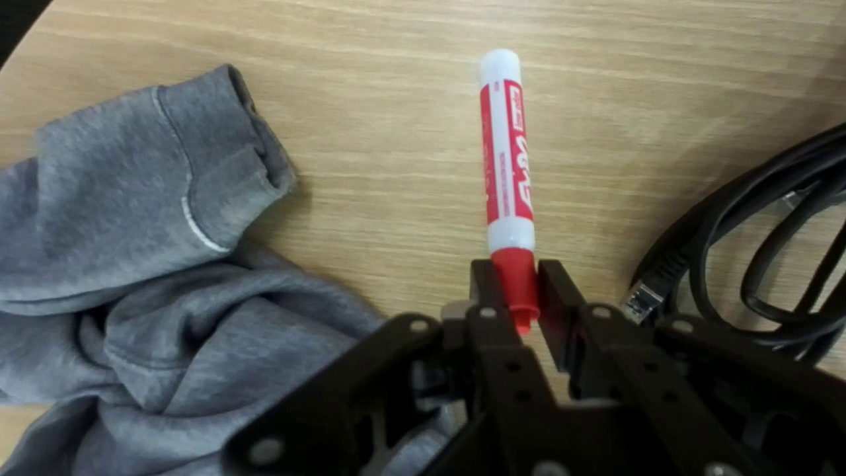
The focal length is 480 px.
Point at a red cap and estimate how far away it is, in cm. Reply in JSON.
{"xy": [512, 258], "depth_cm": 16.8}
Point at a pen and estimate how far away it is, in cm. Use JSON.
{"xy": [509, 215], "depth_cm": 17.4}
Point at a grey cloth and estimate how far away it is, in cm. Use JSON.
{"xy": [168, 326], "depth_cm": 20.8}
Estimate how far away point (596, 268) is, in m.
0.242
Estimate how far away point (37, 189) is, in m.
0.245
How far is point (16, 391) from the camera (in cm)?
24.1
